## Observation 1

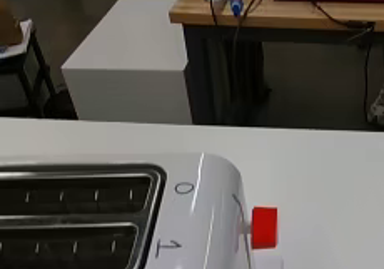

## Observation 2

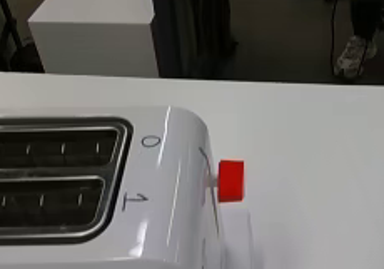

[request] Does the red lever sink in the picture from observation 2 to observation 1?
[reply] yes
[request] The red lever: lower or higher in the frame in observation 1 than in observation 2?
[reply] lower
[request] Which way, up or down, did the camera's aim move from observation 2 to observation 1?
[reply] up
